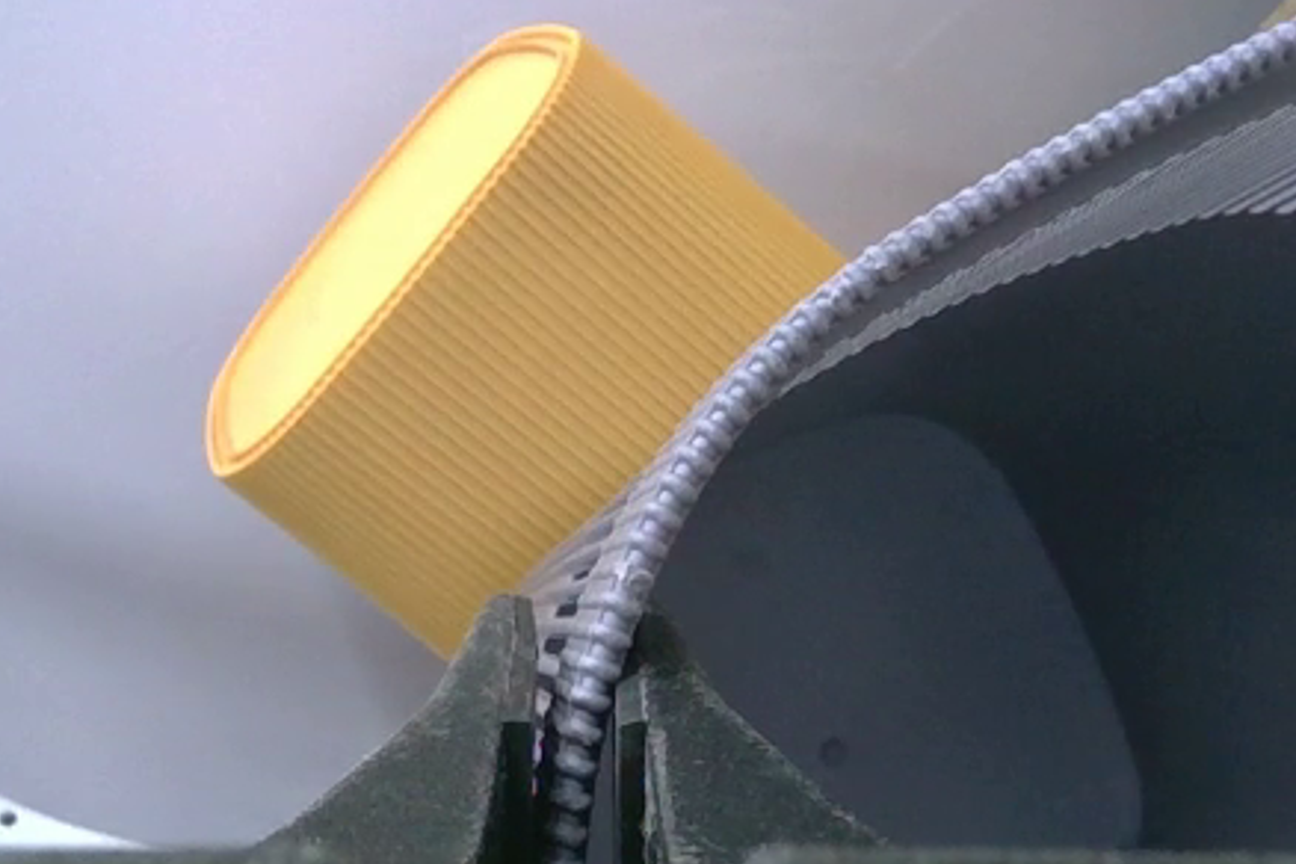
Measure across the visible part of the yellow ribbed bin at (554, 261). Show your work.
Actual span ≈ 19.4 cm
Edge pixels: (319, 551), (685, 124)
Apparent span = √((685 − 319)² + (551 − 124)²) = 562 px
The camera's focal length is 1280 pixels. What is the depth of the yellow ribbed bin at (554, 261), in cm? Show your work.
Depth = focal length × actual span / apparent span = 1280 × 19.4 / 562 = 44.2 cm
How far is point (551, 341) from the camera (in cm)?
41.9
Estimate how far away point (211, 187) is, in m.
0.616
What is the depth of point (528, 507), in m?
0.437
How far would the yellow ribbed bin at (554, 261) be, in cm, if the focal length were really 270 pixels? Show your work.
Depth = focal length × actual span / apparent span = 270 × 19.4 / 562 = 9.3 cm
